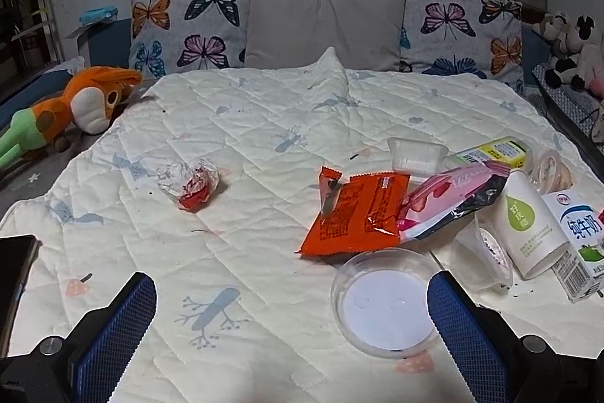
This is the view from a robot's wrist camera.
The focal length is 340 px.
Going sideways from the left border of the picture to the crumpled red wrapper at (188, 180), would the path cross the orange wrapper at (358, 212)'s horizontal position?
no
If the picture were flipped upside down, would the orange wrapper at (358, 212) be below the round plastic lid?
yes
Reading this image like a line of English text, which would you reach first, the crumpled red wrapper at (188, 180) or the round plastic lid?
the crumpled red wrapper
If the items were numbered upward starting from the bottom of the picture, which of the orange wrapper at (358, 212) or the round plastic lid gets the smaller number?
the round plastic lid
